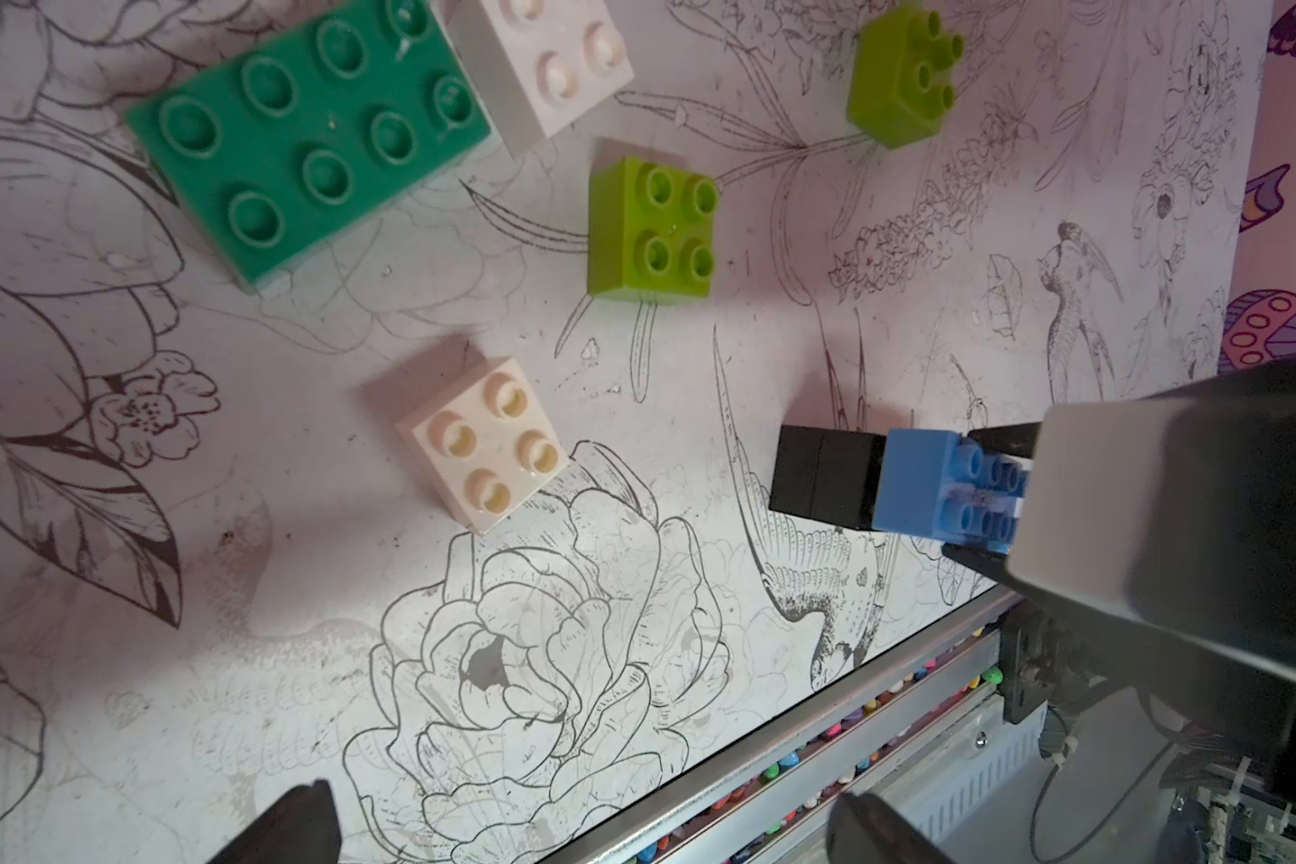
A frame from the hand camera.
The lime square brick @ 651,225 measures 36 mm across.
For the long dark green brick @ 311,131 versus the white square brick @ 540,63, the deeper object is the white square brick.
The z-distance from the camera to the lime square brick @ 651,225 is 157 mm.
